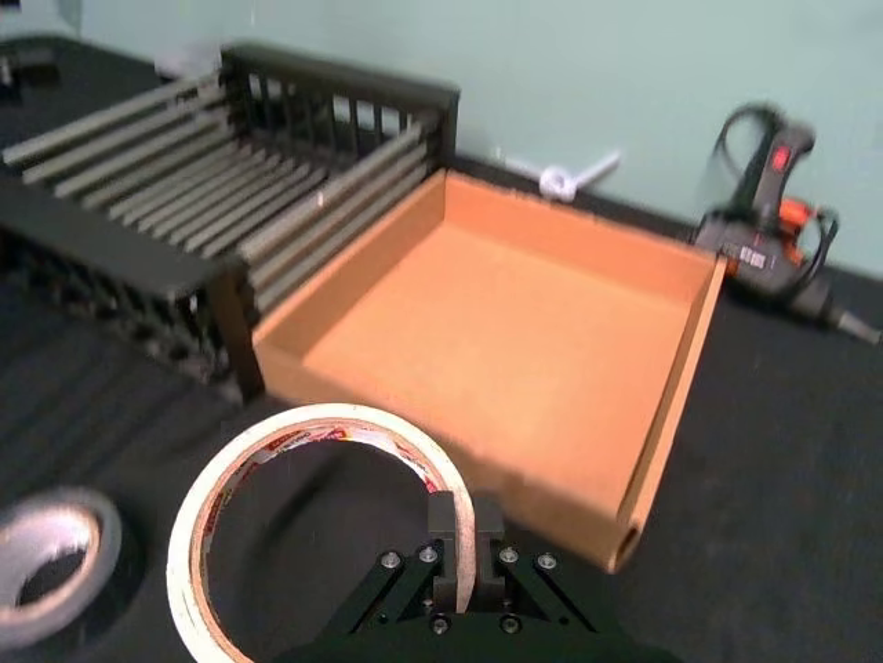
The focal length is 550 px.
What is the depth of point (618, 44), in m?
0.382
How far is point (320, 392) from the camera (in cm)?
26.9
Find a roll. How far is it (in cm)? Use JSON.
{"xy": [60, 611], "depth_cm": 19.4}
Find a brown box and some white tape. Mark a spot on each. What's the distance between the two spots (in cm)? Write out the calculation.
Brown box: at (529, 328), depth: about 33.8 cm
White tape: at (298, 427), depth: about 19.2 cm
Gap across the image: about 11.1 cm
Depth gap = 33.8 - 19.2 = 14.6 cm
Straight-line distance = sqrt(gap across the image^2 + depth gap^2) = sqrt(11.1^2 + 14.6^2) = 18.3 cm
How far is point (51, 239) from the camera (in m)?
0.248
